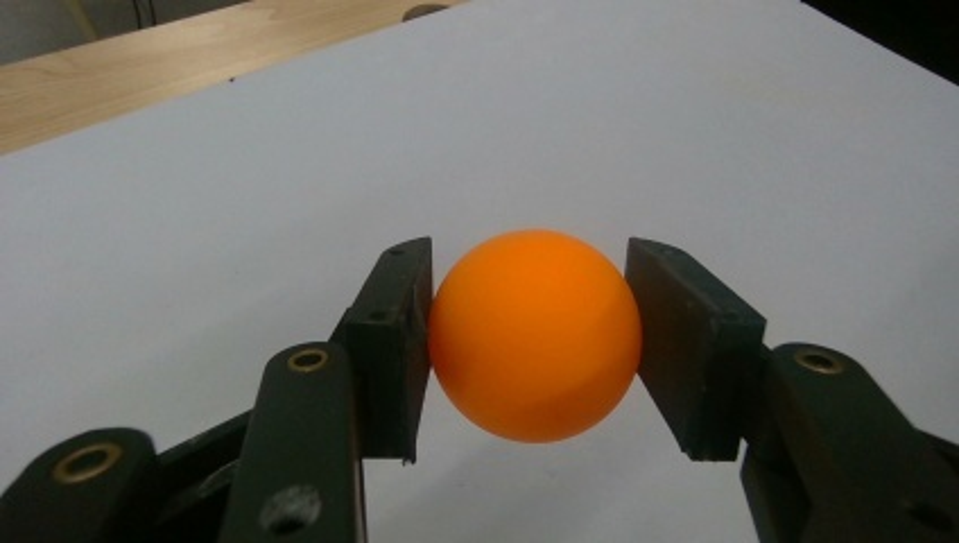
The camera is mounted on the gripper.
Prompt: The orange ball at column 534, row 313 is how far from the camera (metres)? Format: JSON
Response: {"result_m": 0.087}

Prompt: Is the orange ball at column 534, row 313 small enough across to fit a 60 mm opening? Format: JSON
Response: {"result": true}

